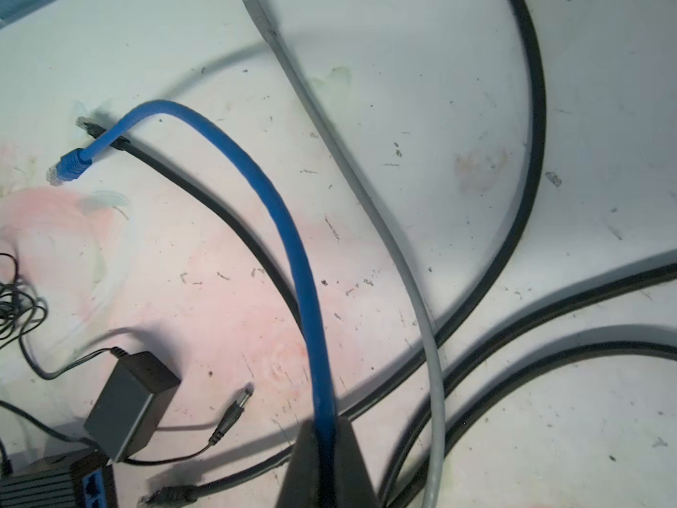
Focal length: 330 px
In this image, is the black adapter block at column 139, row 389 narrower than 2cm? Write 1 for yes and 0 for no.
0
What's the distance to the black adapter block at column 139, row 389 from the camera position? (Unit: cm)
19.8
